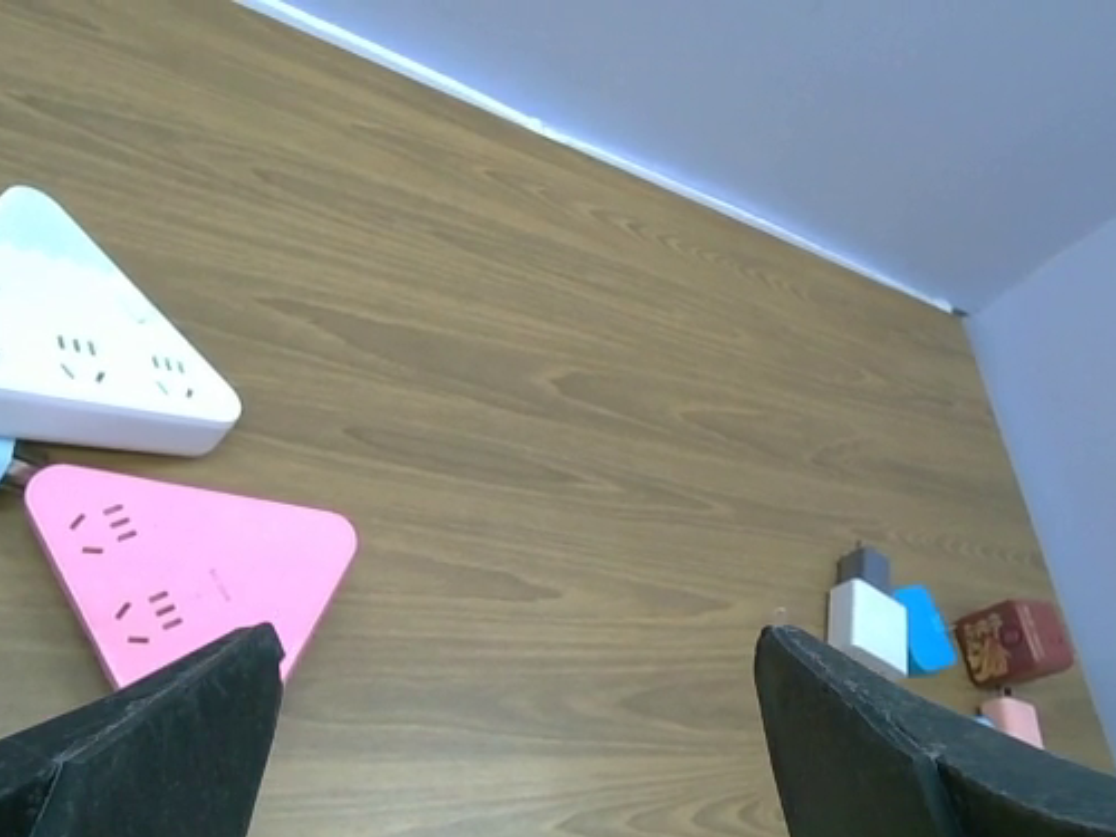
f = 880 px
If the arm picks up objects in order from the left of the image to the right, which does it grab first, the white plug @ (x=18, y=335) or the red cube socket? The white plug
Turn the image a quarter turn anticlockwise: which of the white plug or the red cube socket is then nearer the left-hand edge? The white plug
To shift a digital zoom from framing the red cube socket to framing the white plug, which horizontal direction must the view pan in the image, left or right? Left
